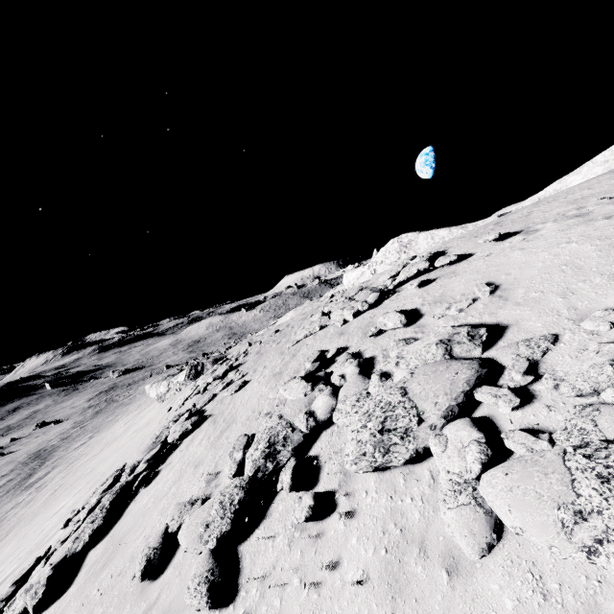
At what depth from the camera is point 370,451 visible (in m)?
5.33

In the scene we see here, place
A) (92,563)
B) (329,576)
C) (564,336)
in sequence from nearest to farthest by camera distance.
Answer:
(329,576) → (564,336) → (92,563)

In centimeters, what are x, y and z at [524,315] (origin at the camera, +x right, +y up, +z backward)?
(446, -17, -630)

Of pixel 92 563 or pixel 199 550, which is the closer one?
pixel 199 550

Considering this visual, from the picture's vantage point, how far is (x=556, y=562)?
321cm

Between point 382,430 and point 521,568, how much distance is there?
2422mm

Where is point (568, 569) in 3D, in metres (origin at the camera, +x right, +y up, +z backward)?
(2.66, -2.67, -3.12)

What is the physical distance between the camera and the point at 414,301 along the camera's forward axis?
32.9 ft

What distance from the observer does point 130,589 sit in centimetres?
672

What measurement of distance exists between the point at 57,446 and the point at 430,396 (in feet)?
166

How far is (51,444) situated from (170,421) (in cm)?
4033

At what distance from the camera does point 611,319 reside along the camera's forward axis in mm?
4934

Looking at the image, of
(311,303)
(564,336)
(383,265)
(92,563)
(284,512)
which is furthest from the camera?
(311,303)

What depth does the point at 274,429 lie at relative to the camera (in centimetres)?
775

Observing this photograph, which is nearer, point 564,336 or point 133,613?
point 564,336

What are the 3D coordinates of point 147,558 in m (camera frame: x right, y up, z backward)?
(-3.56, -5.61, -6.84)

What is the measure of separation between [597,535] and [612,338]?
10.0ft

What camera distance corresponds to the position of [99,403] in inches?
2518

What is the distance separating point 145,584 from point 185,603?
65.0 inches

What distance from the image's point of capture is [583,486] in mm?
3326

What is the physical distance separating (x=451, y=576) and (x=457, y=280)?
7608 millimetres

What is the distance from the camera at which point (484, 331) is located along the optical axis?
246 inches

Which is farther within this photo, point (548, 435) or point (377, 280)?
point (377, 280)
